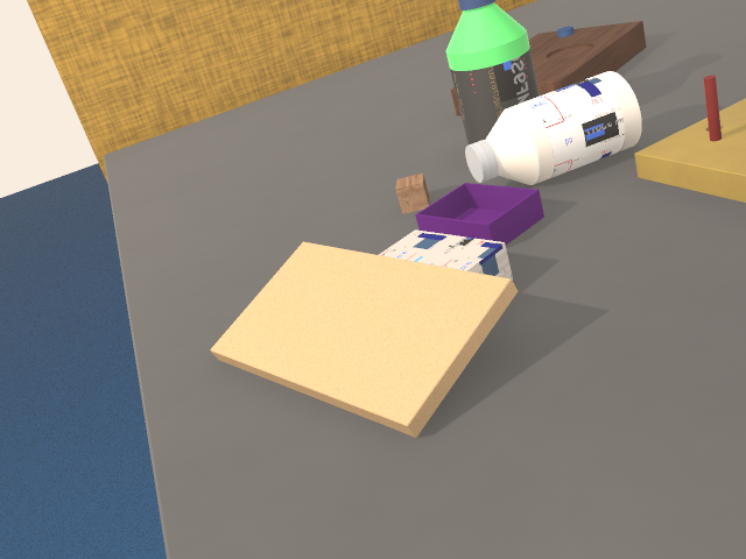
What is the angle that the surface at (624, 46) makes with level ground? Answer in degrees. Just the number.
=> 90
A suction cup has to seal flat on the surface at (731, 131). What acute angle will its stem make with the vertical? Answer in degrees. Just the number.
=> 0
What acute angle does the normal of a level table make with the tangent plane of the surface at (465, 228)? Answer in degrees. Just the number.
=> 1
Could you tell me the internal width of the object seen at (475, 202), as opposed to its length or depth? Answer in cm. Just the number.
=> 5.3
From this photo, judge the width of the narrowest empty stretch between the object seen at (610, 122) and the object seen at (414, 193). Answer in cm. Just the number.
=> 3.8
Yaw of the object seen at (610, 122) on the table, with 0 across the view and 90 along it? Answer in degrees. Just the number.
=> 17
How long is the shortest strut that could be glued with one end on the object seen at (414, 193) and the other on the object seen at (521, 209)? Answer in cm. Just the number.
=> 3.8
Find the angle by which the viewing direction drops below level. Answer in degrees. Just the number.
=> 25
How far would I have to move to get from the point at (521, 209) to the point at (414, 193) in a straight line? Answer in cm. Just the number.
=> 11.4
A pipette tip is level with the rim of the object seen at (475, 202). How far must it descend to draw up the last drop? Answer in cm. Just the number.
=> 2.0
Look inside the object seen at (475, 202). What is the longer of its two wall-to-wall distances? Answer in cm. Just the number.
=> 6.6
